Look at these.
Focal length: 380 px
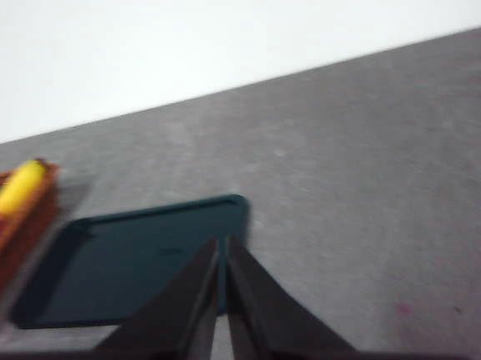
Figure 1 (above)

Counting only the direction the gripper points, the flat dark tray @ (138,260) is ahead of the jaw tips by 25.4 cm.
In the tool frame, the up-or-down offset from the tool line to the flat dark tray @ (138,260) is 19.1 cm down.
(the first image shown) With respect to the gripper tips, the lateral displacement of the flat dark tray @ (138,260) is 9.3 cm to the left.
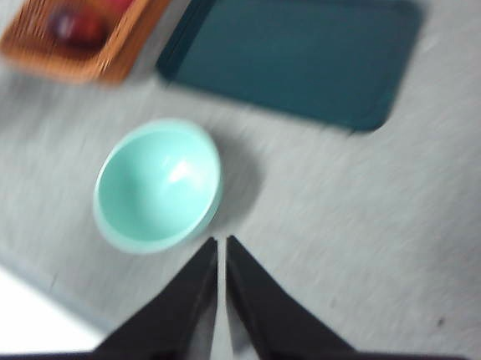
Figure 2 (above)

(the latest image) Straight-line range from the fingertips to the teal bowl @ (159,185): 27.0 cm.
